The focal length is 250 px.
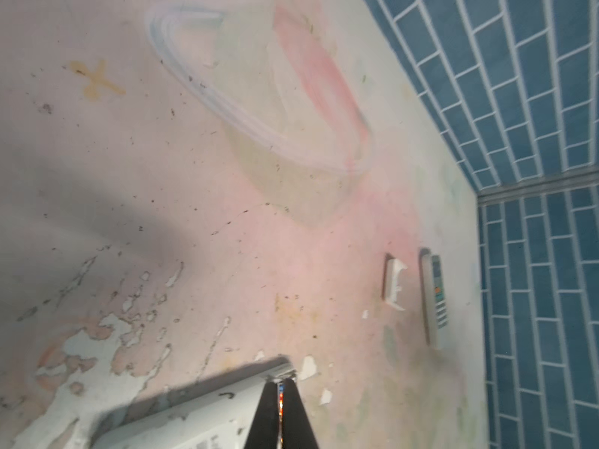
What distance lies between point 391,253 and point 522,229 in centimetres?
60.9

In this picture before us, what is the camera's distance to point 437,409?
39.0 centimetres

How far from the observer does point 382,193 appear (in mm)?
355

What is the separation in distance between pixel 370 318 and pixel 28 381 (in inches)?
10.98

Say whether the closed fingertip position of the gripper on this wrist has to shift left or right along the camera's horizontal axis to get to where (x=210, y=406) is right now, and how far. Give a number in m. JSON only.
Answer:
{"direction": "left", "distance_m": 0.042}

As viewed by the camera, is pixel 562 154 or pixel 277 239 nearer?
pixel 277 239

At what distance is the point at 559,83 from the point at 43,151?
0.724 m

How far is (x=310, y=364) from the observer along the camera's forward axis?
0.211m

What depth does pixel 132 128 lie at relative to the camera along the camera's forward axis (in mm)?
141

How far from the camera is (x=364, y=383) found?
0.263 m

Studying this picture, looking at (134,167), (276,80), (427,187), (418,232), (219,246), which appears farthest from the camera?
(427,187)

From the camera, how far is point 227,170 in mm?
182

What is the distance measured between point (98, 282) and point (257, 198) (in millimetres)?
115

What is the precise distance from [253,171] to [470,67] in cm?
50.2

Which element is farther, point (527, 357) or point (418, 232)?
point (527, 357)

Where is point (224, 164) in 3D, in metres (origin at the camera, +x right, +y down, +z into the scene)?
(-0.055, -0.039, 0.181)

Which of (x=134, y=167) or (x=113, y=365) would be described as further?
(x=134, y=167)

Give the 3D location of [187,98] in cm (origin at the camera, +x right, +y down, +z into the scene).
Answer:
(-7.6, -7.8, 16.9)

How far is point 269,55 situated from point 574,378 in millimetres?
827

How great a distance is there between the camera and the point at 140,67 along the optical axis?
0.150m

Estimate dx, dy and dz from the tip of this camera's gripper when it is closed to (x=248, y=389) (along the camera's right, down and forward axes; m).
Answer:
(-0.024, 0.041, 0.063)

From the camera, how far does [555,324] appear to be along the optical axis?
24.32 inches

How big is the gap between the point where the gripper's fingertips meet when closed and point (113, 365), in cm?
8.9

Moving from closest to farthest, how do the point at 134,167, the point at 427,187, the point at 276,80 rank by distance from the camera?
the point at 134,167, the point at 276,80, the point at 427,187

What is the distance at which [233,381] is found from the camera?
0.159 meters

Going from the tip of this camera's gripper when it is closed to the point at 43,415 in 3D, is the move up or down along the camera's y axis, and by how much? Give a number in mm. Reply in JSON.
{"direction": "down", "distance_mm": 19}

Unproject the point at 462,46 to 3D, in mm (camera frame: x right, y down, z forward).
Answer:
(269, -274, 471)
